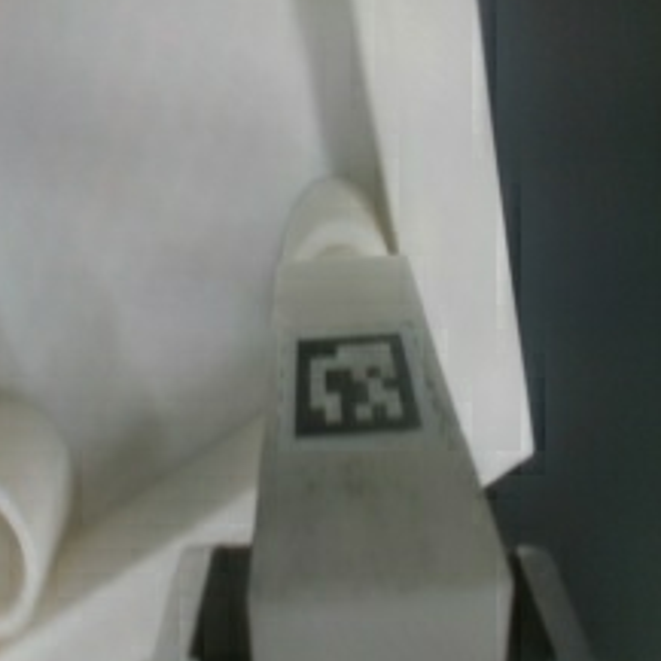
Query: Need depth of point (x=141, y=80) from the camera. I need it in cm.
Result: I'd say 13.9 centimeters.
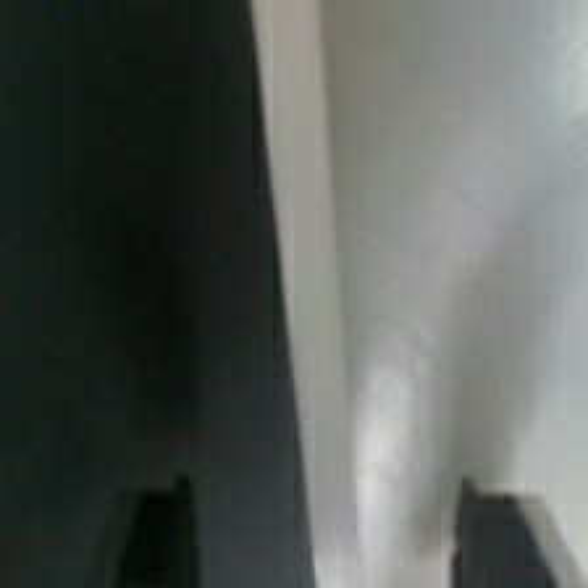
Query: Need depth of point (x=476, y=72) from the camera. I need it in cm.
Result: I'd say 7.8 centimeters.
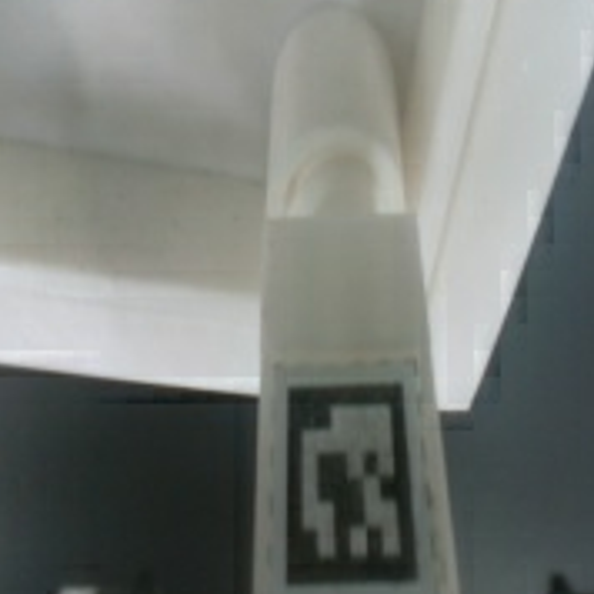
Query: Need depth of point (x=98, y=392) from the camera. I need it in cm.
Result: I'd say 21.2 centimeters.
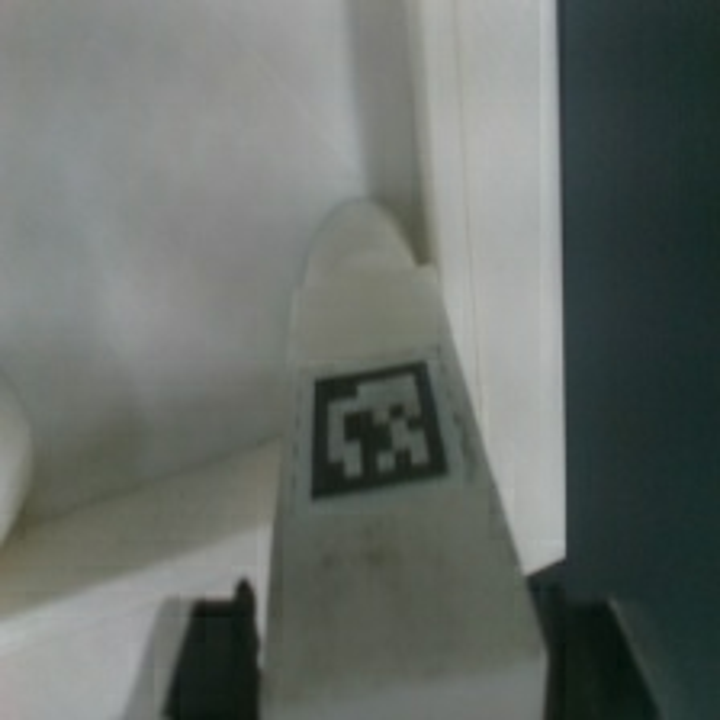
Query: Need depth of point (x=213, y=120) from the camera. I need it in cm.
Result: I'd say 13.1 centimeters.
